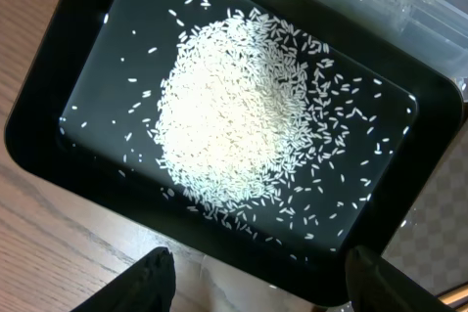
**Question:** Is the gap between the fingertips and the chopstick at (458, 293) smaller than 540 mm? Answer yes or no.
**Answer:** yes

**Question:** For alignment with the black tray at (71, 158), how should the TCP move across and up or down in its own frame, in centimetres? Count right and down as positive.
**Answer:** -14.5, 4.2

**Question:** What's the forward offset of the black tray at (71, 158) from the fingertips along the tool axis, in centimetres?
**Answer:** 14.8

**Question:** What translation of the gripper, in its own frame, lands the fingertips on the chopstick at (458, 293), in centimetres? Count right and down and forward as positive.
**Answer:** 18.4, 17.1, 13.1

